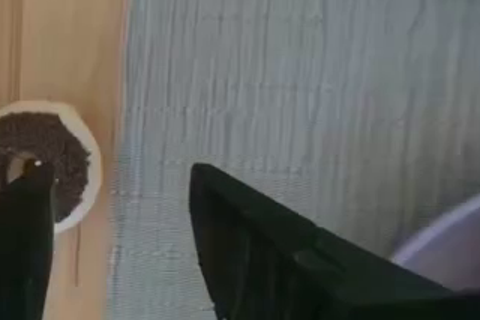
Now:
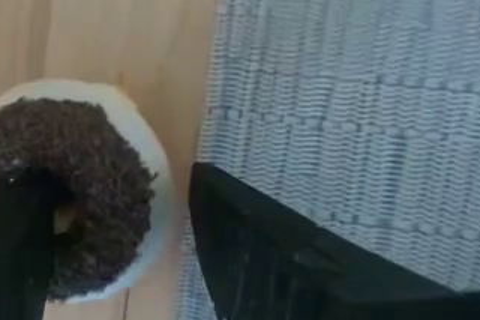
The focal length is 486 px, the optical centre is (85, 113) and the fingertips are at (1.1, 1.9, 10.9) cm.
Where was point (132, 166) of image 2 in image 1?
[77, 147]
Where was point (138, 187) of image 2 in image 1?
[80, 159]
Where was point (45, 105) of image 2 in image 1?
[26, 116]
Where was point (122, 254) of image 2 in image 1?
[73, 199]
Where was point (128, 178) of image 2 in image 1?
[74, 154]
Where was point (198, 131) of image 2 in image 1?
[114, 121]
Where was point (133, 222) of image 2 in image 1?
[78, 179]
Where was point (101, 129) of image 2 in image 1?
[58, 128]
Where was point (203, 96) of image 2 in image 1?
[116, 101]
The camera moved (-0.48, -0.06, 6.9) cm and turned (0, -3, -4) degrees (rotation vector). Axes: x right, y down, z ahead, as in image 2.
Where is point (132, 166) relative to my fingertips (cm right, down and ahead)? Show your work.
Same point in image 1: (77, 147)
Lens distortion: small
With the camera's turn undone = (77, 147) rotated by (0, 3, 4) degrees = (100, 147)
Parallax in x = 100 - 132 = -32 px
Pixels from centre = 100 - 85 = 15 px
Depth = (focal length · move right - pixels from centre · move ahead) / parallax = (486 · (-0.48) - 15 · 6.9) / (-32) = (-233.28 - 103.5) / (-32) = -336.78 / (-32) = 10.5 cm
Right of the camera = (x - centre x) · depth / focal length = (132 - 85) · 10.5 / 486 = 1.0 cm
Down from the camera = (y - centre y) · depth / focal length = (166 - 113) · 10.5 / 486 = 1.1 cm
From the fingertips = (right, down, depth) - fingertips = (1.0, 1.1, 10.5) - (1.1, 1.9, 10.9) = (-0.1, -0.8, -0.4) cm
Is that point where the fingertips would close? yes
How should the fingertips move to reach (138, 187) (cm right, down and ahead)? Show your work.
Same point in image 1: (80, 159)
Lens distortion: small
With the camera's turn undone = (80, 159) rotated by (0, 3, 4) degrees = (102, 159)
Parallax in x = 102 - 138 = -36 px
Pixels from centre = 102 - 85 = 17 px
Depth = (focal length · move right - pixels from centre · move ahead) / parallax = (486 · (-0.48) - 17 · 6.9) / (-36) = (-233.28 - 117.3) / (-36) = -350.58 / (-36) = 9.7 cm
Right of the camera = (x - centre x) · depth / focal length = (138 - 85) · 9.7 / 486 = 1.1 cm
Down from the camera = (y - centre y) · depth / focal length = (187 - 113) · 9.7 / 486 = 1.5 cm
From the fingertips = (right, down, depth) - fingertips = (1.1, 1.5, 9.7) - (1.1, 1.9, 10.9) = (0.0, -0.4, -1.2) cm
Is that point where the fingertips would close? yes
